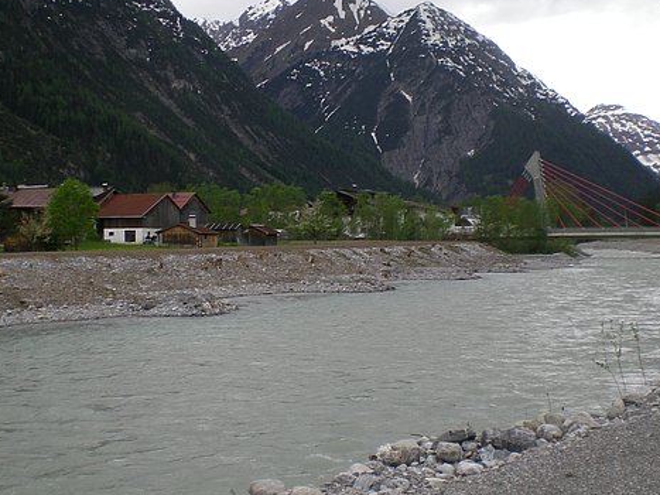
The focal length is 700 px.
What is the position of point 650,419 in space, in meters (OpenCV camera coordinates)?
(4.38, 2.35, 9.69)

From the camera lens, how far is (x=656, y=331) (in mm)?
25678

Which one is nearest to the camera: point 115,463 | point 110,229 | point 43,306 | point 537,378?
point 115,463

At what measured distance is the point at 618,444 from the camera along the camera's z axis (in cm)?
860

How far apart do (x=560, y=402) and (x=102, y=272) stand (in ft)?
110

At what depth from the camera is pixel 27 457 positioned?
11344 mm

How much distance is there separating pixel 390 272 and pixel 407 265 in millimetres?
6667

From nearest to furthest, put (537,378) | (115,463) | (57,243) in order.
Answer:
(115,463), (537,378), (57,243)

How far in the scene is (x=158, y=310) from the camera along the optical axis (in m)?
34.7

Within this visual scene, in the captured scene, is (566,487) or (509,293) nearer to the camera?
(566,487)

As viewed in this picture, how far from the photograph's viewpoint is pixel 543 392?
1559 centimetres

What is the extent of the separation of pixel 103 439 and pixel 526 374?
34.5 feet

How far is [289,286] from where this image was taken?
4918 centimetres

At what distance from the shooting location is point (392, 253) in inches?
2848

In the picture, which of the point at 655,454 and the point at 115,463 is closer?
the point at 655,454

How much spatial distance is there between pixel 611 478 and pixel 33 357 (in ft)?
63.0

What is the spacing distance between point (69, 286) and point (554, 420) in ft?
108

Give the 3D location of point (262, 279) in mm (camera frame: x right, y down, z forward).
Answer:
(-4958, 2325, 50814)

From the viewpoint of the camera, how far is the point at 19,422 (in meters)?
13.7

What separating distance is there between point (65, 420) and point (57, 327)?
17182mm

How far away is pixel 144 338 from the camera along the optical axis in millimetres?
26129

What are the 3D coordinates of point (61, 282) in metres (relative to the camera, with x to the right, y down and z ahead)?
(-15.09, 1.95, 38.89)

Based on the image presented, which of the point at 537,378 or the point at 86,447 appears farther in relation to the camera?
the point at 537,378
